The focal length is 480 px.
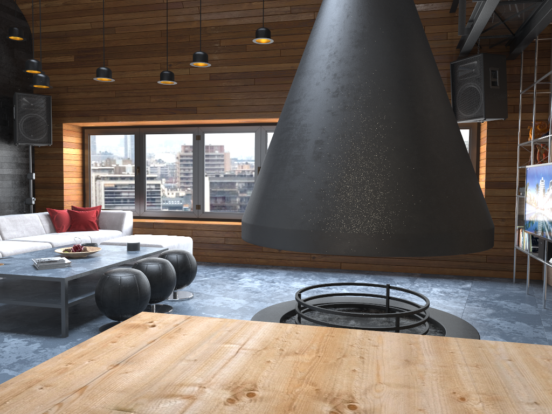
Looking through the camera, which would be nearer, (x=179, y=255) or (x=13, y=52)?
(x=179, y=255)

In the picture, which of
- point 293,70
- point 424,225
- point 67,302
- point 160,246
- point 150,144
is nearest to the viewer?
point 424,225

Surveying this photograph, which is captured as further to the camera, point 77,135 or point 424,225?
point 77,135

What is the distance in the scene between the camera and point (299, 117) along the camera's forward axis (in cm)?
208

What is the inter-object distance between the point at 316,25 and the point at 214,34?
4.58 metres

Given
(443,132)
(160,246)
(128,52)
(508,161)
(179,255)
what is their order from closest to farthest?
(443,132)
(179,255)
(160,246)
(508,161)
(128,52)

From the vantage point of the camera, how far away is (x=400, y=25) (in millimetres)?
2064

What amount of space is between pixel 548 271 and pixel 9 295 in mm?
5398

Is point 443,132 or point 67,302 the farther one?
point 67,302

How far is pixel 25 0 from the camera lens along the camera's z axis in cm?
674

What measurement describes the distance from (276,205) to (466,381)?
1.16 meters

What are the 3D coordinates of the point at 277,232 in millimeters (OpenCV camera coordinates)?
(6, 106, 1953)

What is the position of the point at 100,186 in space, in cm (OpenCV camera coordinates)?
(-275, -31, 750)

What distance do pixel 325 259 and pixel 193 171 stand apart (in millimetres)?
2401

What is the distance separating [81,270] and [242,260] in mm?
3037

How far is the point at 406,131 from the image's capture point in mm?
1910

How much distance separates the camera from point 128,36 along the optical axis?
675 cm

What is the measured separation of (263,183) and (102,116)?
216 inches

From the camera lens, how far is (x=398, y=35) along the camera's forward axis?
2.04 metres

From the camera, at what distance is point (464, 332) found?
2258 mm

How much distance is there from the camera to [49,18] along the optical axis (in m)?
6.91

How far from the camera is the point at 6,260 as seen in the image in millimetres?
4076

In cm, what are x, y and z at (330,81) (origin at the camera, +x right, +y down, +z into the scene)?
(23, -53, 203)
